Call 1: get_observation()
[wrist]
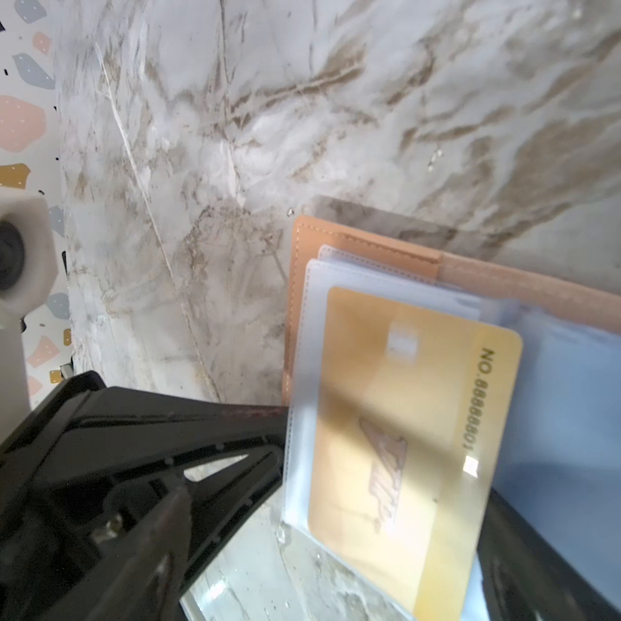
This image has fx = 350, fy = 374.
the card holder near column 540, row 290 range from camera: 8.4 cm
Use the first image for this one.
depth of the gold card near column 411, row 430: 9.3 cm
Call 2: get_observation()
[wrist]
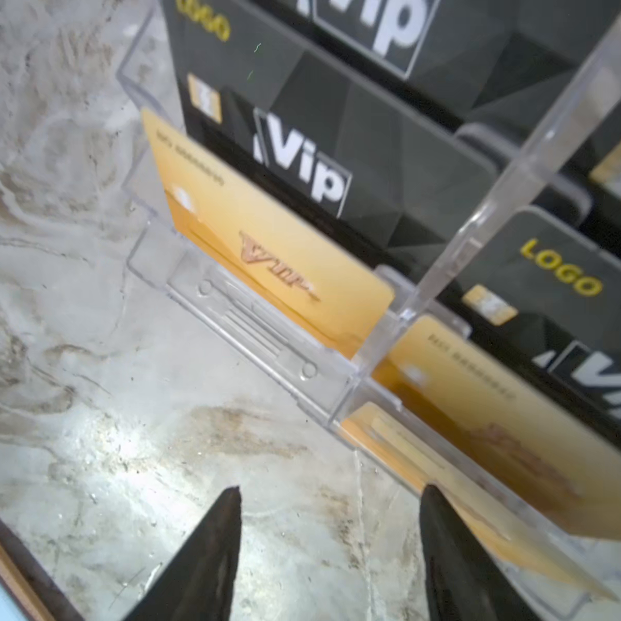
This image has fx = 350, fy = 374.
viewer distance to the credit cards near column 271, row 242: 10.4 cm
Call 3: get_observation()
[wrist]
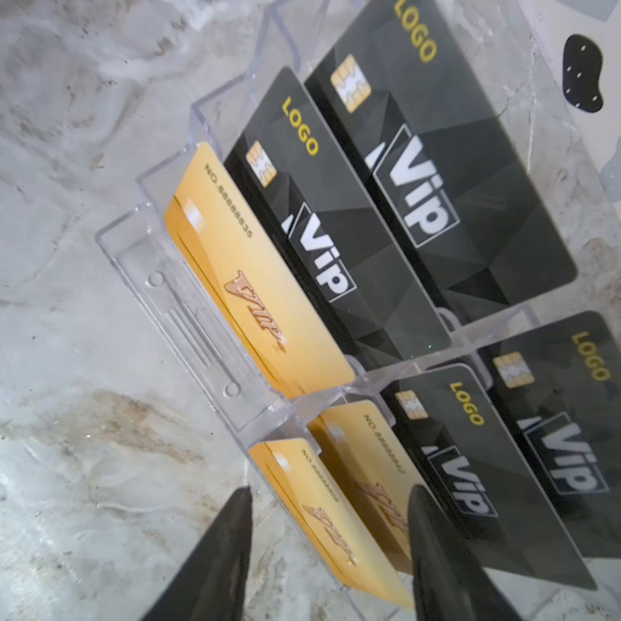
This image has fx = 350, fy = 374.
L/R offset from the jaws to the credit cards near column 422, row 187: right 2.8 cm
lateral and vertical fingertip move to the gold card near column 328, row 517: left 0.0 cm; down 5.2 cm
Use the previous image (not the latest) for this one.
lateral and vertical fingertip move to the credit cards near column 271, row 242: left 1.7 cm; up 5.7 cm
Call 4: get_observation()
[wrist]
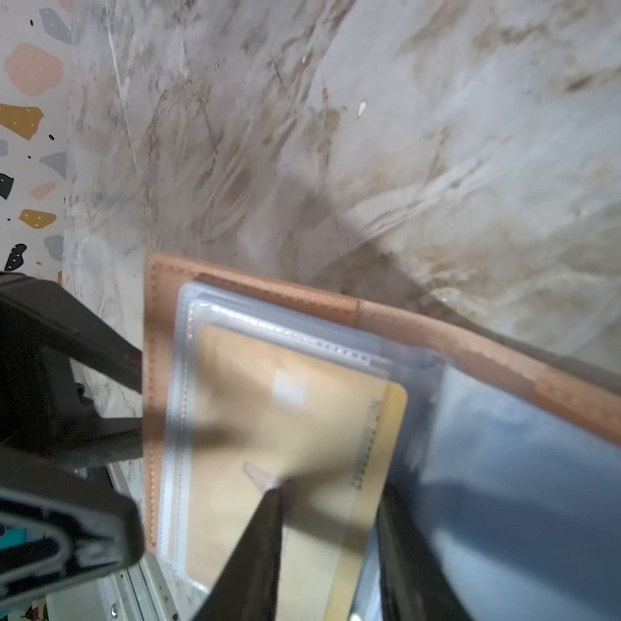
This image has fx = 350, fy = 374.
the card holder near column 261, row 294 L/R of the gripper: left
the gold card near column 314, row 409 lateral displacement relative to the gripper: left 0.3 cm
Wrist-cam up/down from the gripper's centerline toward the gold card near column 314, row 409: up
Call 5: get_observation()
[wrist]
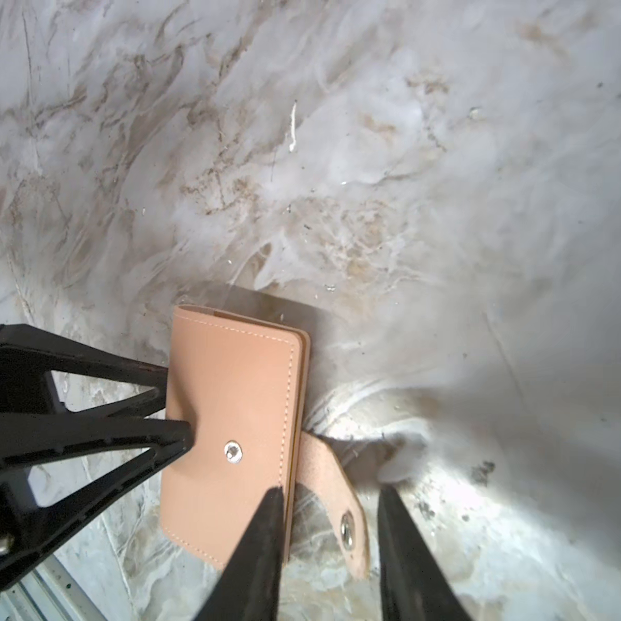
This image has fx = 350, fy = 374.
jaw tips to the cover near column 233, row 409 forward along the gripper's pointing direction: 5.5 cm
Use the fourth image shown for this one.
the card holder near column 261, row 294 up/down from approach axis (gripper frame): up 5.0 cm
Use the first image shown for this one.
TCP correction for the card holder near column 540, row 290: right 5.1 cm; up 5.3 cm
